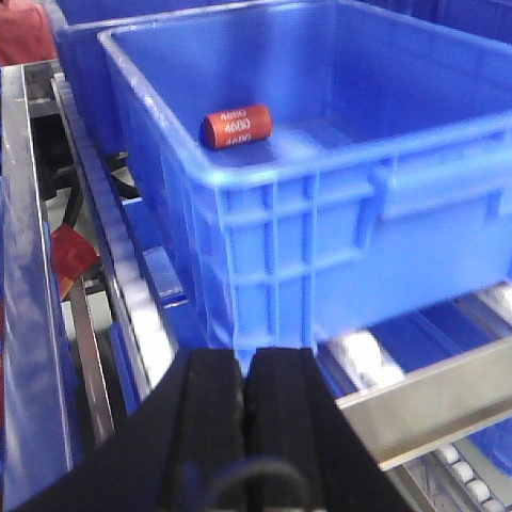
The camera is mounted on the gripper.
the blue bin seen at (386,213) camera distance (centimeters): 32.9
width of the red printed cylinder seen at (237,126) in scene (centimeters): 4.4
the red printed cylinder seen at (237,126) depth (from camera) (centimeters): 66.8
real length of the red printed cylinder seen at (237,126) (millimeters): 93
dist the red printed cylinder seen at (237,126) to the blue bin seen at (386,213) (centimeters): 37.2
